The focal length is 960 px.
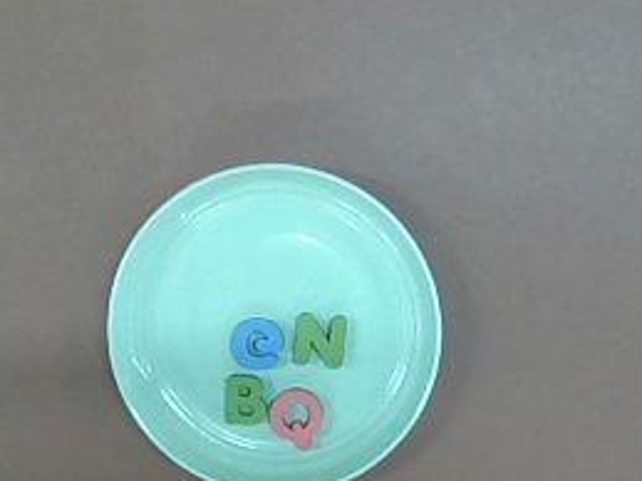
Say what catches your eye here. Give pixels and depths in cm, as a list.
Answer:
- mint plate (202, 259): 59.0 cm

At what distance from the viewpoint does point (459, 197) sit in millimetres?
584

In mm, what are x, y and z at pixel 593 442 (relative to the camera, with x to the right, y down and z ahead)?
(170, 126, 584)

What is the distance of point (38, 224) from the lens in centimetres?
59.9

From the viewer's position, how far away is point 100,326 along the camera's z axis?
0.60 meters

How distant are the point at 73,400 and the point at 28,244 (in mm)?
101

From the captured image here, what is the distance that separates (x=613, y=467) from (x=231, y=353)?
24.9 centimetres

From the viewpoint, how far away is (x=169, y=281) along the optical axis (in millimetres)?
591

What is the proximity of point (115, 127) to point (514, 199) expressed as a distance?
0.799ft

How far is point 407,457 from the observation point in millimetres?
591

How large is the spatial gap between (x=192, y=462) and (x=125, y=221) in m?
0.15

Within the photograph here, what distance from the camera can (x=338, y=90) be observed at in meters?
0.59

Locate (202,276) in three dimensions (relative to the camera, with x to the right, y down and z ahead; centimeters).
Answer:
(-7.2, 2.3, 59.1)

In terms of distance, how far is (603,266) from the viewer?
580 millimetres

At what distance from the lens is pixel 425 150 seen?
1.917ft
